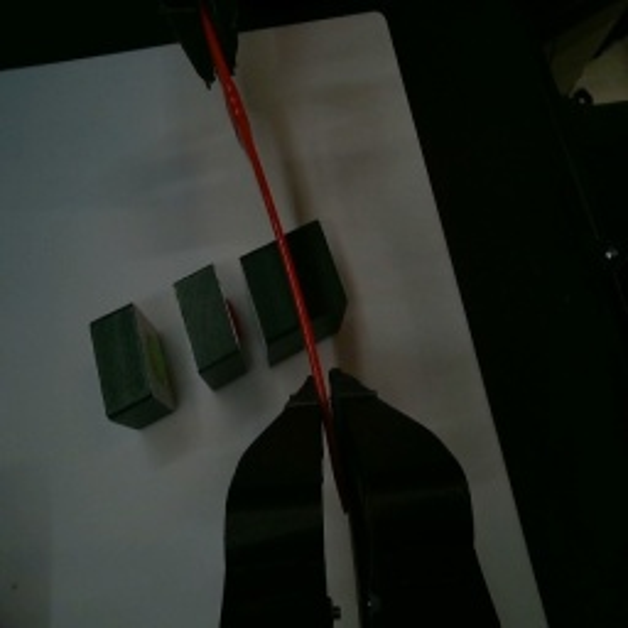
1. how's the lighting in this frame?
Very dim, underexposed
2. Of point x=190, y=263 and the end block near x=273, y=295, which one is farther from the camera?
point x=190, y=263
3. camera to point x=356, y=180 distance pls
23.1 cm
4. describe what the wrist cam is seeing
Black gripper jaws hold a thin red strip over a white surface with dark green blocks on it.
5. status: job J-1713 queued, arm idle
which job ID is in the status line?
The job ID is J-1713.
